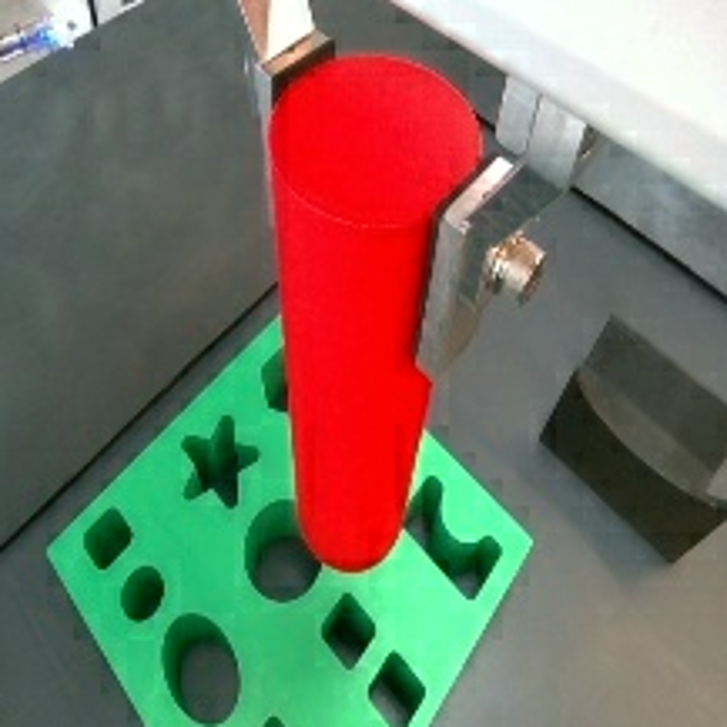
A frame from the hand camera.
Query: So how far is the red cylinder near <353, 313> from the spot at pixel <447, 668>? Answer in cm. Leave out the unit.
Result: 24.2
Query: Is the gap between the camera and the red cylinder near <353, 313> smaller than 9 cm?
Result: no
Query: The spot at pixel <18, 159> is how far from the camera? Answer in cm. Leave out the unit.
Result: 36.1
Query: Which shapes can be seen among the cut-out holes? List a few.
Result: Star, circle, oval, diamond-like squares
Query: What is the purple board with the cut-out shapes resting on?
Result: The board is green; it's on a grey surface.
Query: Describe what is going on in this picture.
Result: A gripper with metal jaws is holding a long, rounded peg above a board with holes of various shapes. The board lies on a grey surface, and a dark block with a curved face sits off to the right.
